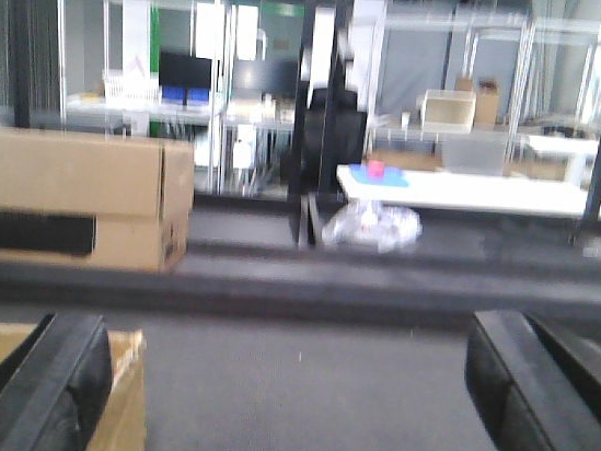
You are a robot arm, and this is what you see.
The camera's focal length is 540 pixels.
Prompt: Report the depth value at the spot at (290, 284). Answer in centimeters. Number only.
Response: 94.9

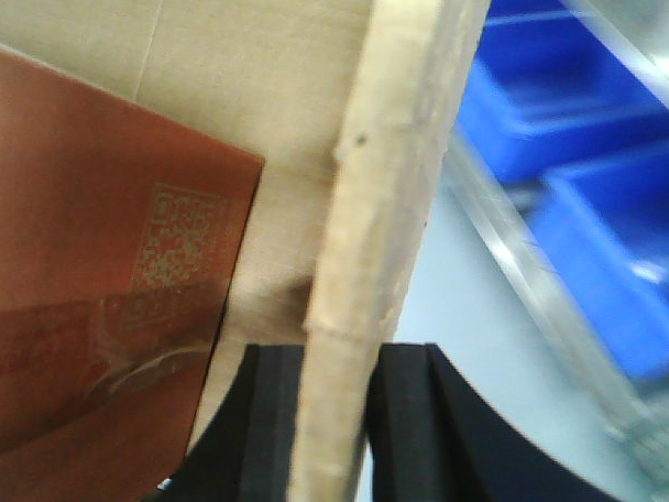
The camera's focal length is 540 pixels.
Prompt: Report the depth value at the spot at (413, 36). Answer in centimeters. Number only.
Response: 7.1

